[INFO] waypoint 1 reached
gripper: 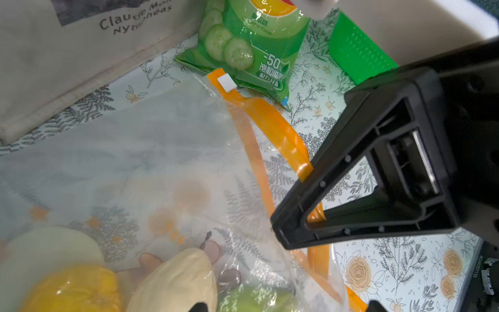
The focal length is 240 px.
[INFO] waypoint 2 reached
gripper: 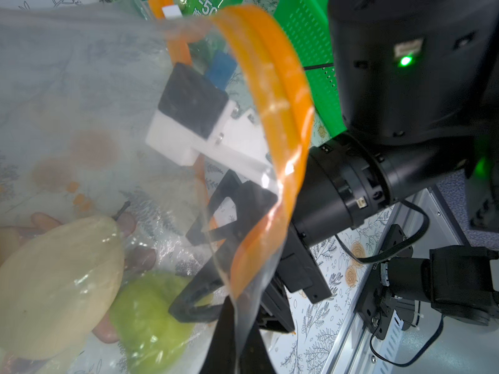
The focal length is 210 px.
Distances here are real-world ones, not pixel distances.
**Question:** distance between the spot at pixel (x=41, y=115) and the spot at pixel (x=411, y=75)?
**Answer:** It's about 32.2 cm.

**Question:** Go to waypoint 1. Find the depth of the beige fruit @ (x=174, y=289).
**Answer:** It's 21.3 cm away.

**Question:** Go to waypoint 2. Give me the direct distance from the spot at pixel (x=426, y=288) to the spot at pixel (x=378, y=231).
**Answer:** About 10.9 cm apart.

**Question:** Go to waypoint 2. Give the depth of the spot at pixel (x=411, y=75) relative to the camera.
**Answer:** Approximately 8.7 cm.

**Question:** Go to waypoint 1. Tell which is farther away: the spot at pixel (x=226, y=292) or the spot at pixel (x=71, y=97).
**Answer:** The spot at pixel (x=71, y=97), by depth.

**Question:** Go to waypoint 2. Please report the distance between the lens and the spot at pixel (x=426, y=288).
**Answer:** It's roughly 34.5 cm from the lens.

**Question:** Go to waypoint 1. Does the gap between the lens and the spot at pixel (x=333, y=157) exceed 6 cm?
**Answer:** Yes

